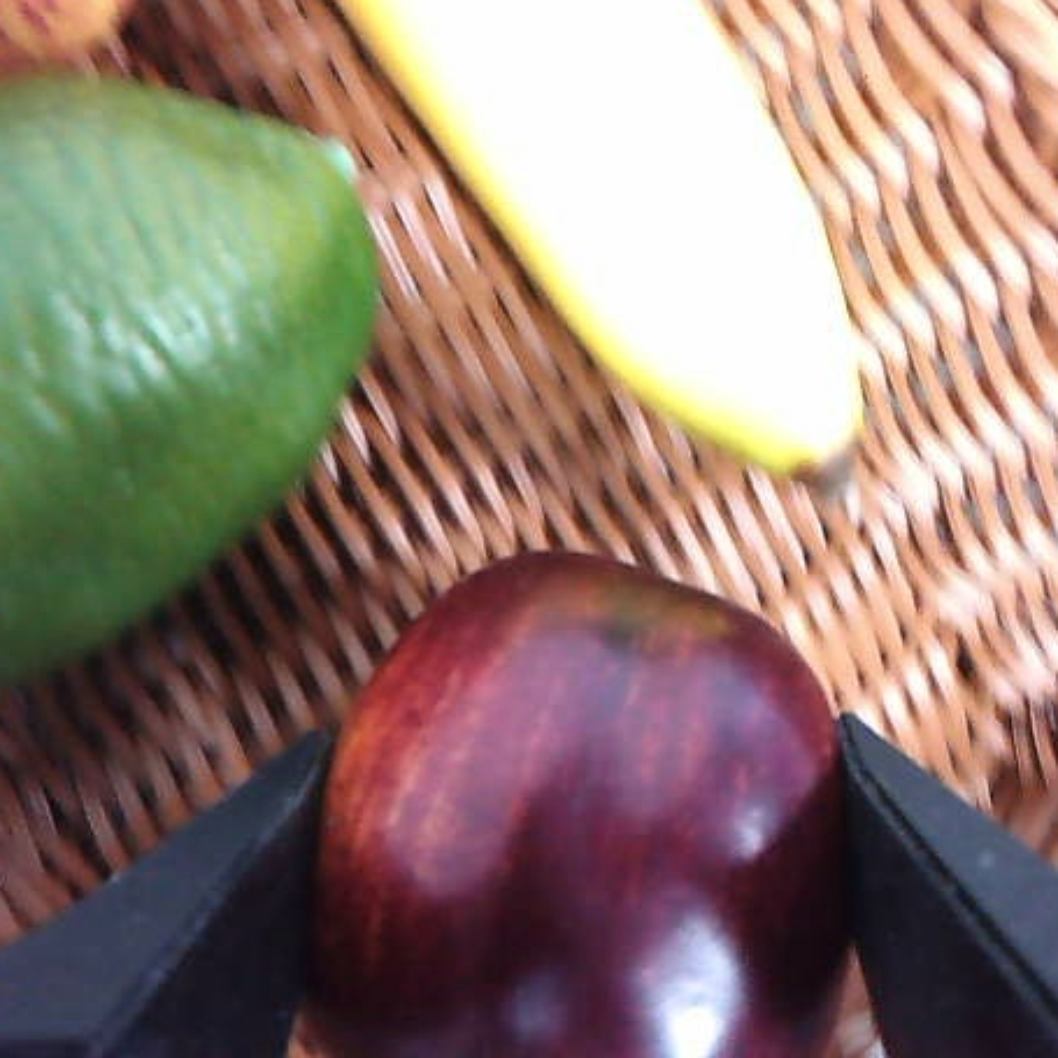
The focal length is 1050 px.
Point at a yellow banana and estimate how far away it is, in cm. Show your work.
Pixel: (612, 175)
Edges: (512, 249), (755, 77)
Size in pixels = sqrt((755 - 512)**2 + (249 - 77)**2) = 298 px
Physical size ~ 3.9 cm
Depth = focal length * physical size / size in pixels = 1050 * 3.9 / 298 = 13.7 cm
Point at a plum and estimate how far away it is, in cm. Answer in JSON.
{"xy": [580, 815], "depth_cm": 8.9}
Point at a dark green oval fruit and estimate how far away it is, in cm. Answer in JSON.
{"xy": [54, 387], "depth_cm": 10.8}
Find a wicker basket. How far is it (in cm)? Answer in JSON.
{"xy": [1031, 405], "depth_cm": 14.8}
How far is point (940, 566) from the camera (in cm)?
17.1
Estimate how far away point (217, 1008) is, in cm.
8.3
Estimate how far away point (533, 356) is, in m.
0.168
